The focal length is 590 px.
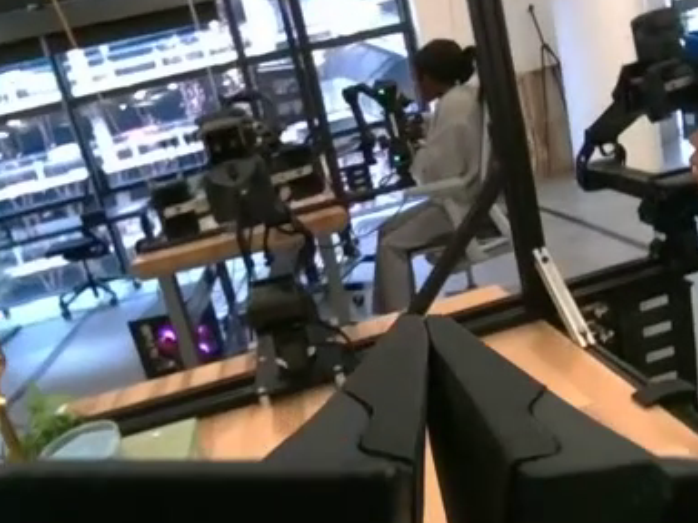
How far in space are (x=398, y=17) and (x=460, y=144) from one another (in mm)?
2388

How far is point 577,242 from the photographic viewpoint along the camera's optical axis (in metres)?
3.73

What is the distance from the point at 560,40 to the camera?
4309 mm

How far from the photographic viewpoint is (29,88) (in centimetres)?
425.5

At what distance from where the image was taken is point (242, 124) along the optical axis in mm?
672

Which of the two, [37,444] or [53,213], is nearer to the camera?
[37,444]

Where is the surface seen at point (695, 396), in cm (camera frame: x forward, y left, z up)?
(61.3, -36.9, -14.4)

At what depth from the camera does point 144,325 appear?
9.281 feet

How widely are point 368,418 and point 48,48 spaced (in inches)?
193.44

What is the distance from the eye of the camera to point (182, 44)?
4.27 meters

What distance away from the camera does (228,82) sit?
4370 millimetres

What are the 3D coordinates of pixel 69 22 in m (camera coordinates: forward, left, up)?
(4.171, 1.970, 1.693)

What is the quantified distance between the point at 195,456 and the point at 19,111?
4595mm

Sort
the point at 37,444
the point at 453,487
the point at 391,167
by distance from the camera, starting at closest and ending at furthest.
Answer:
the point at 453,487 < the point at 37,444 < the point at 391,167

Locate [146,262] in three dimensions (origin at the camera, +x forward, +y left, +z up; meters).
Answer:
(2.120, 0.717, -0.002)

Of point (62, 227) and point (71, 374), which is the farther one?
point (62, 227)

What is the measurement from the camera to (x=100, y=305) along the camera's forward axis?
4.62 m

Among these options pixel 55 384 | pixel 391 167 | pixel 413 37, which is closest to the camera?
pixel 391 167

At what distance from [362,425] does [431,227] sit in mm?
2353

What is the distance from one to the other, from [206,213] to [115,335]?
11.762 feet

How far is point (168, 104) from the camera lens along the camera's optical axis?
4348 millimetres

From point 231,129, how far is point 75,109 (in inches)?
164.75

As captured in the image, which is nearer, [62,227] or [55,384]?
[55,384]
